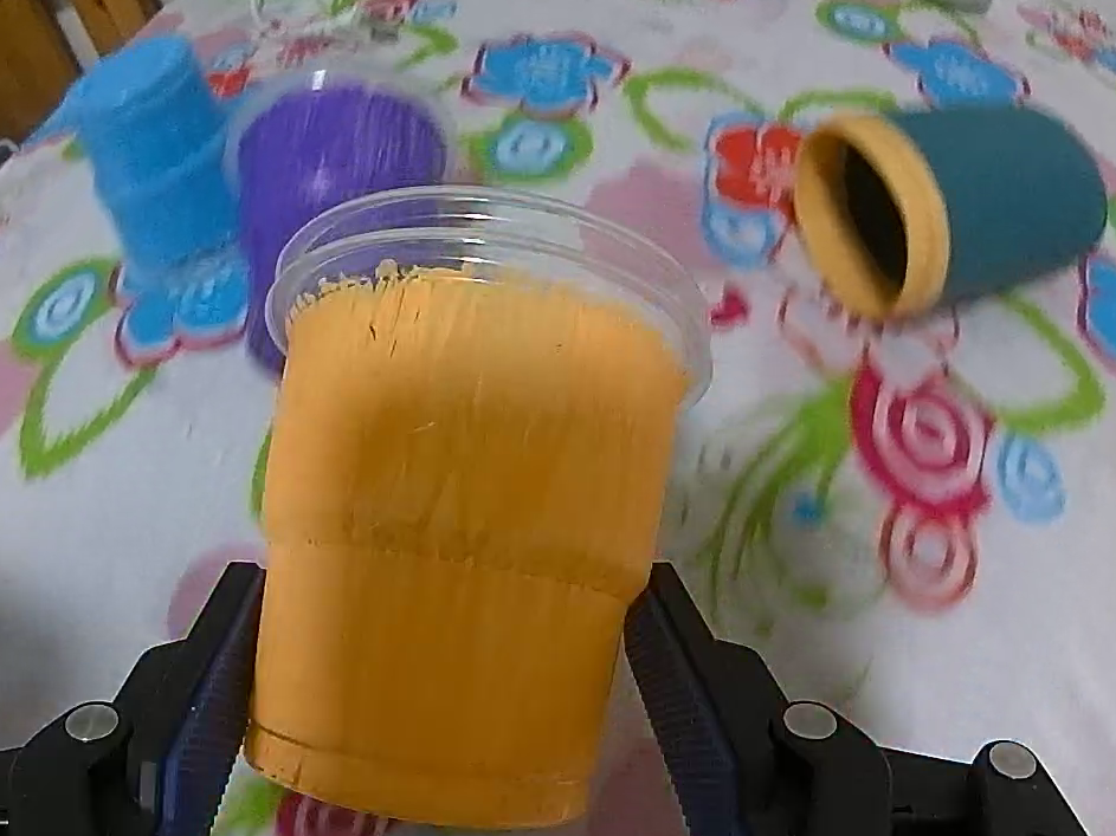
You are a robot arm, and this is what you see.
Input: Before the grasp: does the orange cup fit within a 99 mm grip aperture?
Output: yes
